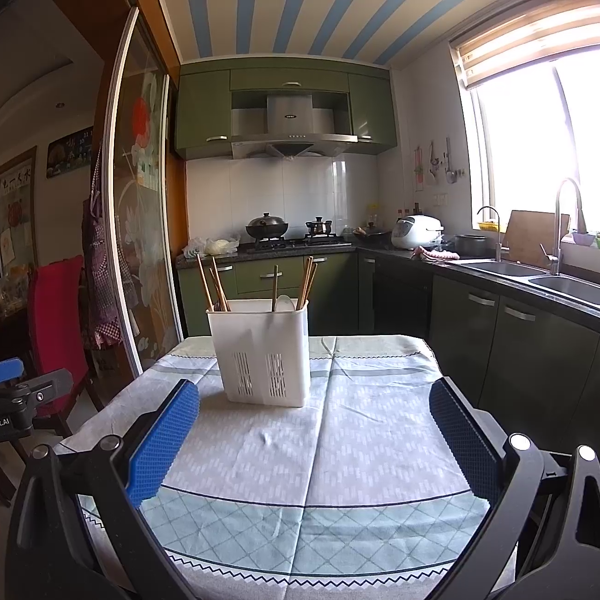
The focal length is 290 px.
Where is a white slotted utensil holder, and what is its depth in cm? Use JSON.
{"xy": [263, 353], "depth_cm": 39.9}
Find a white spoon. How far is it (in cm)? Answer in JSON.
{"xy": [285, 303], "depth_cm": 42.8}
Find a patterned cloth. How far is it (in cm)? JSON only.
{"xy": [337, 439], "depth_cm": 34.9}
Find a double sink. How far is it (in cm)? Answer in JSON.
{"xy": [544, 277], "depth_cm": 84.7}
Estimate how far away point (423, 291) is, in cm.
127.5
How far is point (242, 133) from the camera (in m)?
2.063
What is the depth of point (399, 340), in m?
0.636
